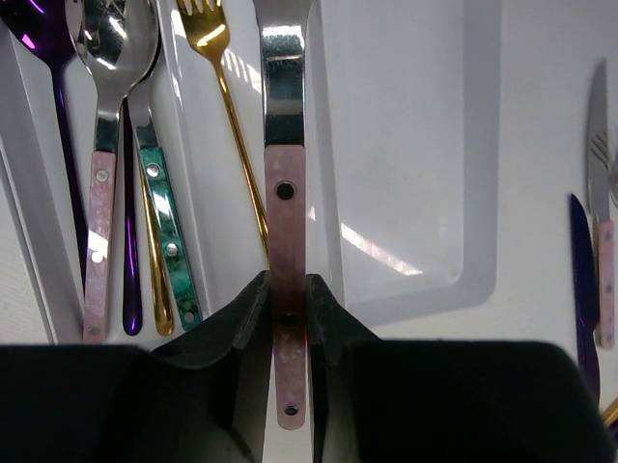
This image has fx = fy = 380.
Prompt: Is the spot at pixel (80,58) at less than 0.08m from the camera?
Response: nope

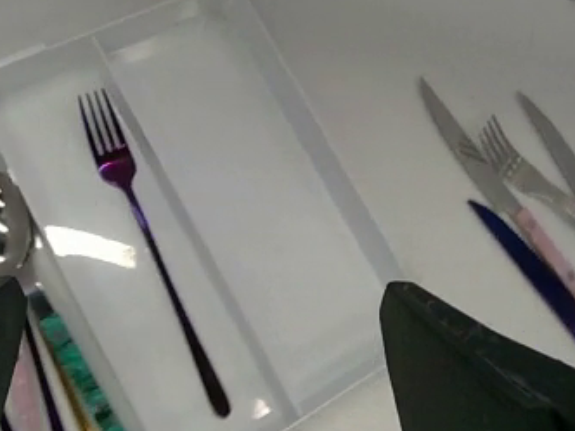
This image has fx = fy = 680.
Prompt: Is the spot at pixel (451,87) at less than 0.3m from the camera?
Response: nope

